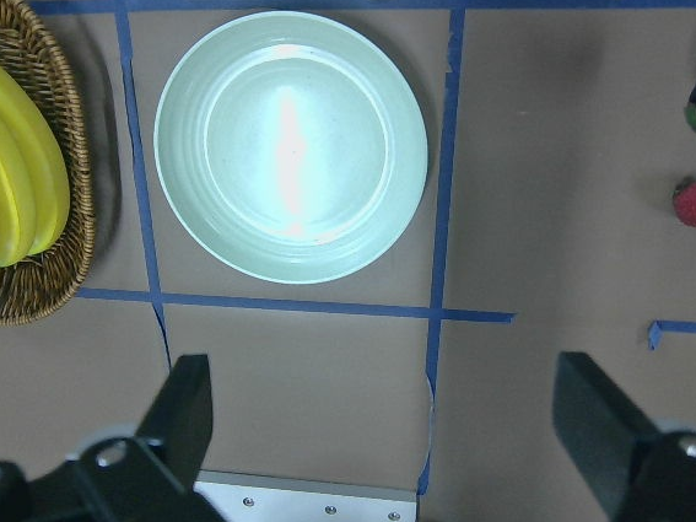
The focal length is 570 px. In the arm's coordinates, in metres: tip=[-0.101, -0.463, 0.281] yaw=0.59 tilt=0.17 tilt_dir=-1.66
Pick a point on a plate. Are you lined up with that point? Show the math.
Plate: at (290, 138)
Where the gripper would land: (403, 157)
Error right in the picture ≈ -0.083 m
Error up in the picture ≈ 0.012 m
Picture right, in the arm's axes = (cos(yaw), sin(yaw)) = (cos(0.59), sin(0.59)) = (0.831, 0.556)
Picture up, in the arm's axes = (-sin(yaw), cos(yaw)) = (-0.556, 0.831)
Move = error right × picture right + error up × picture up = -0.083 × (0.831, 0.556) + 0.012 × (-0.556, 0.831) = (-0.076, -0.036) m
Goal = tip + move = (-0.101, -0.463) + (-0.076, -0.036) = (-0.177, -0.499) m
Length of the move = √((-0.076)² + (-0.036)²) = 0.084 m
Lined up (within 0.02 m)? 0.084 ≥ 0.02, so no
